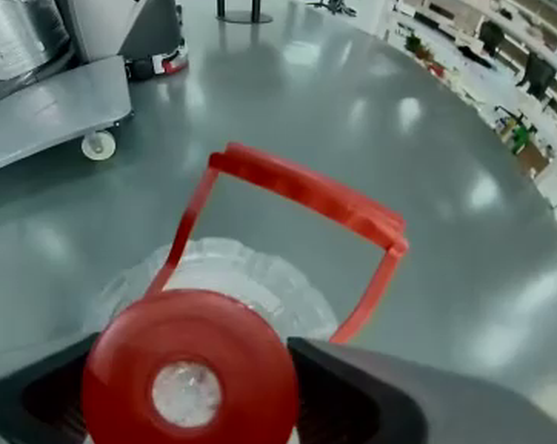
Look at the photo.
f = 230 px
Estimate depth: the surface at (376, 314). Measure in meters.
0.633
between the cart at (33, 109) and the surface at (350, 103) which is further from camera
surface at (350, 103)
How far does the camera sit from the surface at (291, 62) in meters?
1.367
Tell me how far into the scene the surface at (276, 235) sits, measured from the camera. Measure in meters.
0.684
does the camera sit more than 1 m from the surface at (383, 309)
No.
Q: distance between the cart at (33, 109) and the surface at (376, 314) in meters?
1.400
